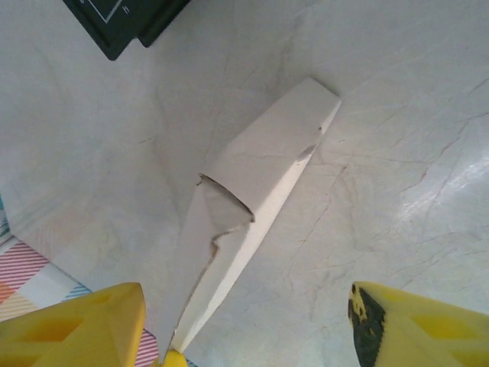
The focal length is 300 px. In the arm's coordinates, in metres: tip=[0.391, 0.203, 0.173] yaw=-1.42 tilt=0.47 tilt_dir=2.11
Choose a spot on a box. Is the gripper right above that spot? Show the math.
Box: at (260, 176)
Spot straight below the gripper: (340, 111)
Offset right in the image ~ -0.013 m
Offset up in the image ~ 0.014 m, after correcting for the viewing angle (in raw pixels, the point is below the landing spot)
Image right, in the arm's axes = (cos(yaw), sin(yaw)) = (cos(-1.42), sin(-1.42)) = (0.150, -0.989)
Image up, in the arm's axes = (-sin(yaw), cos(yaw)) = (0.989, 0.150)
Move = offset right * image right + offset up * image up = -0.013 * (0.150, -0.989) + 0.014 * (0.989, 0.150) = (0.012, 0.015) m
Target = tip + move = (0.391, 0.203) + (0.012, 0.015) = (0.403, 0.218) m
Length of the move = sqrt(0.012**2 + 0.015**2) = 0.019 m
Lined up (within 0.02 m)? 0.019 < 0.02, so yes
